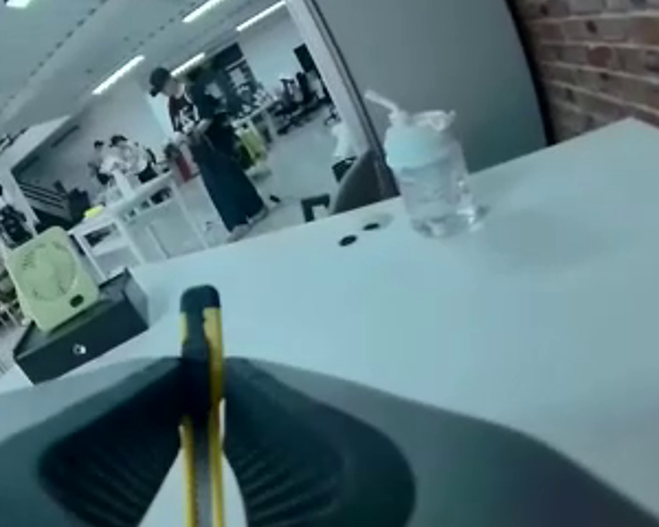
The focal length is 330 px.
The distance from the camera to point (477, 409) is 26cm.
In this image, the depth of point (242, 354) is roughly 40cm.
The depth at point (433, 110) is 92cm.
Between point (378, 47) and point (392, 310), the one that comes first in depth is point (392, 310).
The 3D distance between point (392, 310) and point (242, 354) comes to 18cm.
The range from the camera to point (376, 279) is 44cm.
